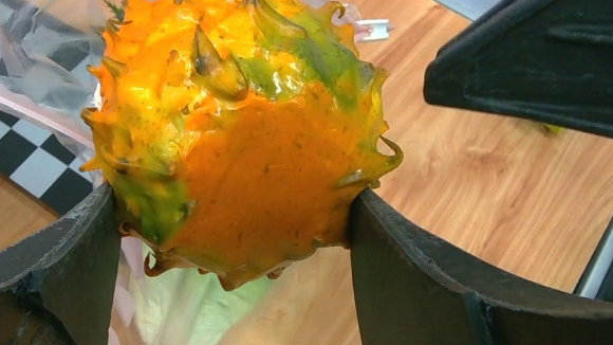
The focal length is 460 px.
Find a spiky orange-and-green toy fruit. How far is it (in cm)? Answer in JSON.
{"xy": [238, 126], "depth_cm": 10.8}
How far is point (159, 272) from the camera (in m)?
0.14
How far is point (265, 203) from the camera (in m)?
0.12
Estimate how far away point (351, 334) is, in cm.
36.1
